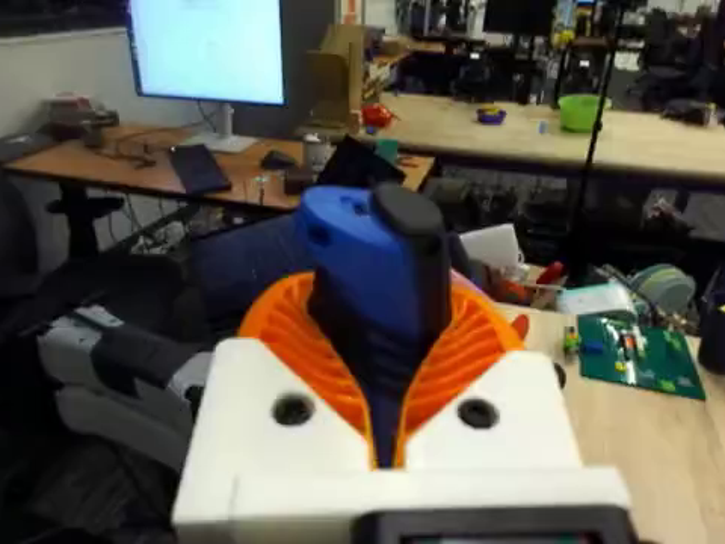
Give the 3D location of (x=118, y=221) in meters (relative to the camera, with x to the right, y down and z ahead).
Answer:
(-1.169, -0.244, 2.684)

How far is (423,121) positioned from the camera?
241.9 cm

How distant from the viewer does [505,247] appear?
1201mm

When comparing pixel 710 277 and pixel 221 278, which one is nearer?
pixel 221 278

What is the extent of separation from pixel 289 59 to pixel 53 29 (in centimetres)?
94.3

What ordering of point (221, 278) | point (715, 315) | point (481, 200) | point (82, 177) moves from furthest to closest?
point (481, 200)
point (82, 177)
point (221, 278)
point (715, 315)

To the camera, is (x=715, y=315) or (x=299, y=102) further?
(x=299, y=102)

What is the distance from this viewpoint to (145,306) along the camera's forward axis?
1772 mm

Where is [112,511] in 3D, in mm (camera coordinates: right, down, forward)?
(-706, 677, 1598)

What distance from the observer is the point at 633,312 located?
96.2cm

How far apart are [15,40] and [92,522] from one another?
167.7 cm

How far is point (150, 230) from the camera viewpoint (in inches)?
112.05

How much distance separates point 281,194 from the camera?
164.0 cm

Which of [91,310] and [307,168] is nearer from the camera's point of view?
[91,310]

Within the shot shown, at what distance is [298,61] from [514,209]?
1282mm

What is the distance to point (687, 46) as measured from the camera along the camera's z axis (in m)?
4.634

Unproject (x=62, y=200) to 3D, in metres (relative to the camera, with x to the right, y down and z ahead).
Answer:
(-1.038, -0.249, 1.941)

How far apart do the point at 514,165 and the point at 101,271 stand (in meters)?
1.532

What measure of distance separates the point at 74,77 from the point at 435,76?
2202mm

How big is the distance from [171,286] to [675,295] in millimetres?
1490

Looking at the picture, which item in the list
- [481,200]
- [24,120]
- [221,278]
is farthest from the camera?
[481,200]

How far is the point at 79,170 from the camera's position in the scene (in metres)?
1.784

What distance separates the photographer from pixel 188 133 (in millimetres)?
2157
